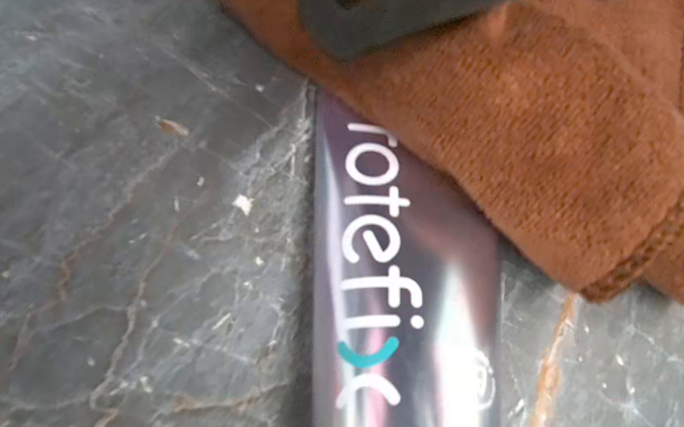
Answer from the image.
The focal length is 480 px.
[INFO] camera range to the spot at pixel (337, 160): 4.6 inches
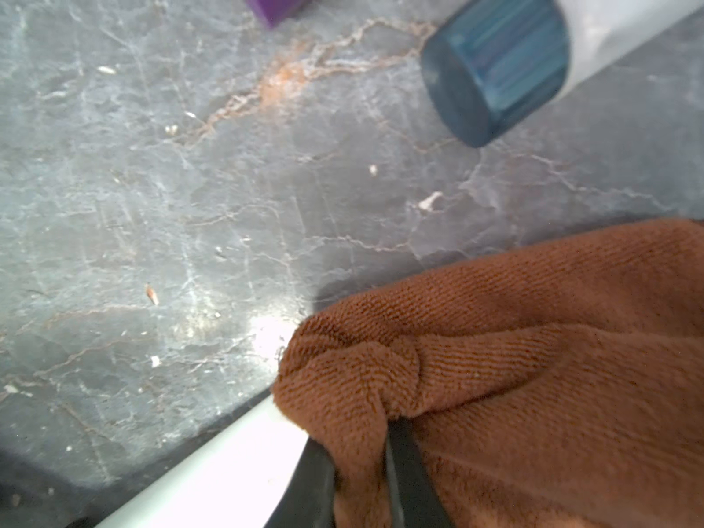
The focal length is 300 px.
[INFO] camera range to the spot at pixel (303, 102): 3.5 inches
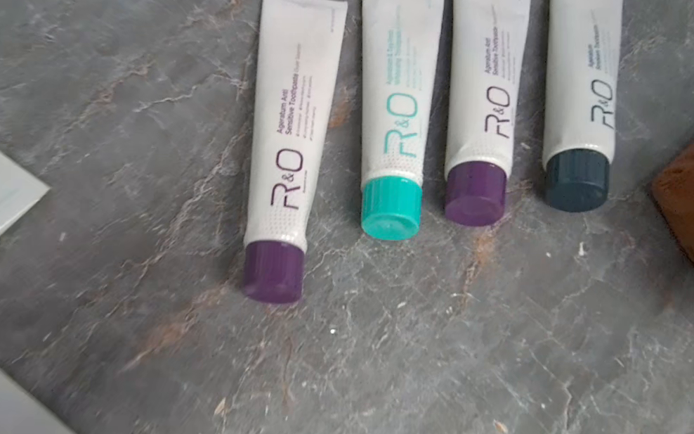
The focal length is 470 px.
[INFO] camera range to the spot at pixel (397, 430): 8.3 inches
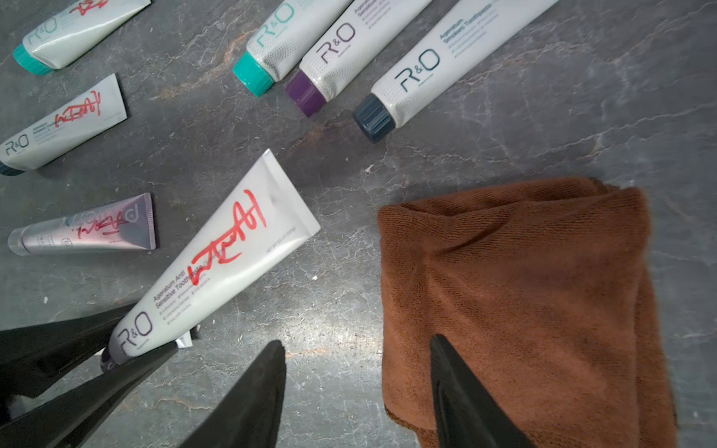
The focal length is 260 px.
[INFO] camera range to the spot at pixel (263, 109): 8.9 inches
